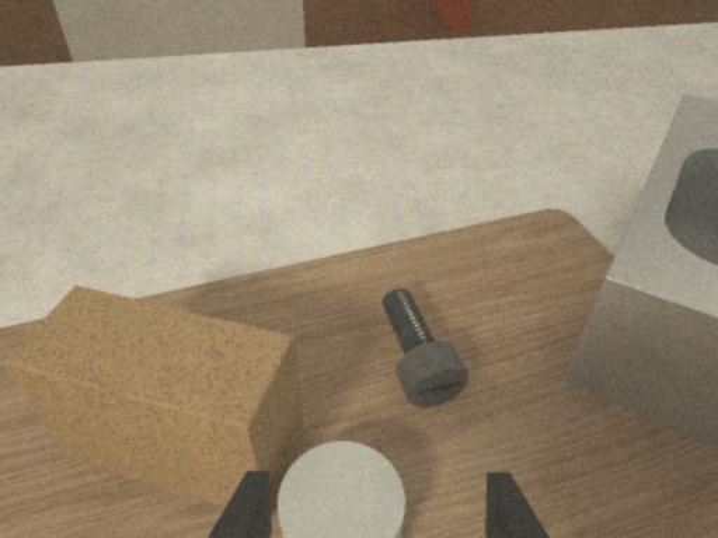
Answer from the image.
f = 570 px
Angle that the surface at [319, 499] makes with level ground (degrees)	0°
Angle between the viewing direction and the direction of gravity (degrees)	47°
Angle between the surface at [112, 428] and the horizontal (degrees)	90°
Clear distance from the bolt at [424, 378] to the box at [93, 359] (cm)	4.6 cm
